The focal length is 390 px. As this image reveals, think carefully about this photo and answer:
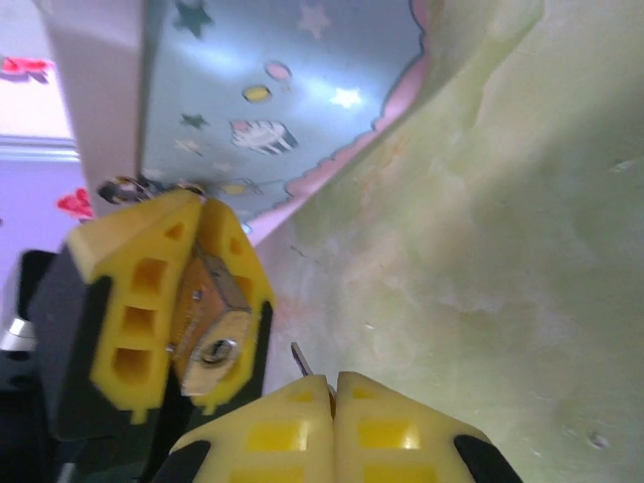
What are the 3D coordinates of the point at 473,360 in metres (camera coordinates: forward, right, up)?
(0.105, 0.040, -0.032)

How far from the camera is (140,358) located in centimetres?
10.6

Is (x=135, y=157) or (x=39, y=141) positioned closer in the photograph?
(x=135, y=157)

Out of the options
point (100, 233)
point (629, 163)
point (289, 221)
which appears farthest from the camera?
point (289, 221)

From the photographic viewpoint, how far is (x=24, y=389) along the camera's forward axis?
121 millimetres

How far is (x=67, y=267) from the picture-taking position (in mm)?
109

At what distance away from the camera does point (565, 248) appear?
81 millimetres

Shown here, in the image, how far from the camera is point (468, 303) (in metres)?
0.106

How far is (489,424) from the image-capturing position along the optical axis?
0.101 metres

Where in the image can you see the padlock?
(211,331)

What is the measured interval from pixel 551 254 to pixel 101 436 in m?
0.114

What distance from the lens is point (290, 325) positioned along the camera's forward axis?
224 mm

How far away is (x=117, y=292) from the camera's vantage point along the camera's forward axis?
0.328 feet

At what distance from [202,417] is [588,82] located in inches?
5.01

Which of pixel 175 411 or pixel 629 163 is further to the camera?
pixel 175 411

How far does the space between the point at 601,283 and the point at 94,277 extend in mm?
113

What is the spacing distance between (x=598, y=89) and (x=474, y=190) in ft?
0.113

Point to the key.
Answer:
(299, 355)

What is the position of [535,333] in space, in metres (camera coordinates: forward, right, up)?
(0.088, 0.048, -0.021)
